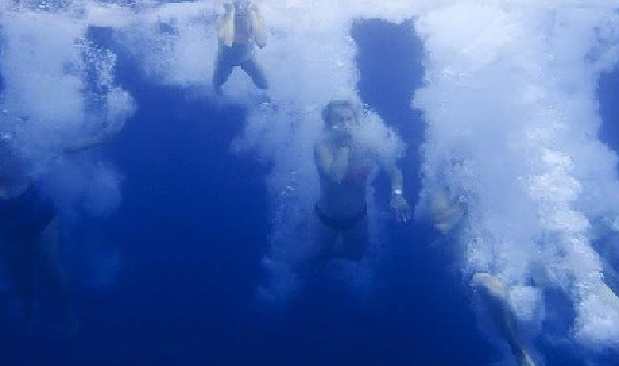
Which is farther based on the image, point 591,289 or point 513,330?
point 591,289

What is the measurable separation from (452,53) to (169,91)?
656 inches

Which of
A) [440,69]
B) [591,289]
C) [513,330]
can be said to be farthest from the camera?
[440,69]

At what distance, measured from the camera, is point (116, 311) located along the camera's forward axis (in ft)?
79.2

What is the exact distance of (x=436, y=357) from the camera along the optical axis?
67.0ft

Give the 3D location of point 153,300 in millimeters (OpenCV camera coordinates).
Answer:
(-6080, 4535, 24062)

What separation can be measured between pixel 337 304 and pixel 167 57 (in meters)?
14.4

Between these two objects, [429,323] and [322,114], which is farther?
[429,323]

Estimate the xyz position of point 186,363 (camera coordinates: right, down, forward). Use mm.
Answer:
(-4136, 6049, 20955)

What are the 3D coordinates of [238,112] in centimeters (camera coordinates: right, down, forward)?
(-397, -388, 3409)

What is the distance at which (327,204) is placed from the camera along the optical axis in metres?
12.8

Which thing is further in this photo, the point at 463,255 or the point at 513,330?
the point at 463,255

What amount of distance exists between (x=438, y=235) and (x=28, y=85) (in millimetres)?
25020

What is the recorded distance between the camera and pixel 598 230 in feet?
76.2

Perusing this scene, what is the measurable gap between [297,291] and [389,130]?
888 centimetres

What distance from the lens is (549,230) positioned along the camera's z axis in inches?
881

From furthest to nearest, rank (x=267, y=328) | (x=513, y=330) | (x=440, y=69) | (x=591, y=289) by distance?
(x=440, y=69)
(x=267, y=328)
(x=591, y=289)
(x=513, y=330)

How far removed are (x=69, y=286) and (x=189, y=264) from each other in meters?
11.5

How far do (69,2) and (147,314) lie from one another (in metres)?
11.5

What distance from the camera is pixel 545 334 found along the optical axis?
69.1ft

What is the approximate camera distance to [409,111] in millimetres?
30461

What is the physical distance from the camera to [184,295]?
2415cm

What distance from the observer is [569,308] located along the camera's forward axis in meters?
21.0
